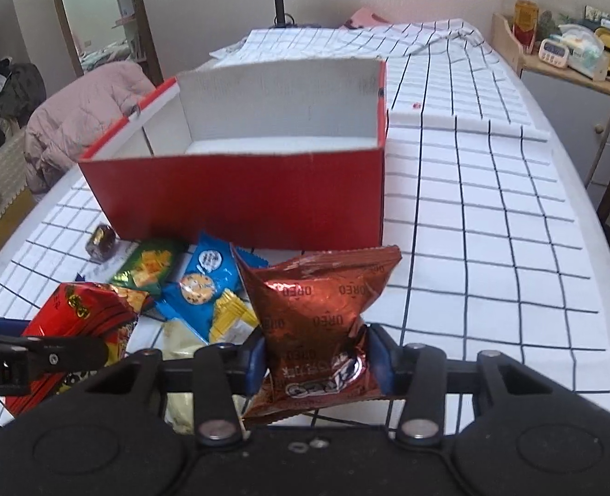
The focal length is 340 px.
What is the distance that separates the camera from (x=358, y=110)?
40.0 centimetres

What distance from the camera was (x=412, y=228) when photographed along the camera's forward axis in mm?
309

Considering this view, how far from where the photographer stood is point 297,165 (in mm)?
226

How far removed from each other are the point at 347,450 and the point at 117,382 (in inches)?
2.40

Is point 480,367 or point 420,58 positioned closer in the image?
point 480,367

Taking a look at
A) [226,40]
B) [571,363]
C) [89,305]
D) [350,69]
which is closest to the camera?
[89,305]

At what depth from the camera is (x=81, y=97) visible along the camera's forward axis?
0.914m

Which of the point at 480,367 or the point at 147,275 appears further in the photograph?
the point at 147,275

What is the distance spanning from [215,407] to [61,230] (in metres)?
0.444

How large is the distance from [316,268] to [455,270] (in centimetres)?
18.4

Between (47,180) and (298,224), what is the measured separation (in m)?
1.168

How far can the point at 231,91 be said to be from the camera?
41.0 centimetres

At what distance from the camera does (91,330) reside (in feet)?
0.511

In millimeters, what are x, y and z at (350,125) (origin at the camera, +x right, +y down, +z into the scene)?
(56, -156, 417)

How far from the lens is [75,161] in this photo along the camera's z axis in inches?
35.32

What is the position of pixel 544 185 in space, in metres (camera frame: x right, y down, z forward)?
(0.281, -0.074, 0.331)

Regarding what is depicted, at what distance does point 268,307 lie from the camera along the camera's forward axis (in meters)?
0.121

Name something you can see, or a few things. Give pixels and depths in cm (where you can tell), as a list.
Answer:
- red bag [79,319]: 15.1 cm
- brown Oreo bag [319,310]: 12.4 cm
- cluttered shelf [595,56]
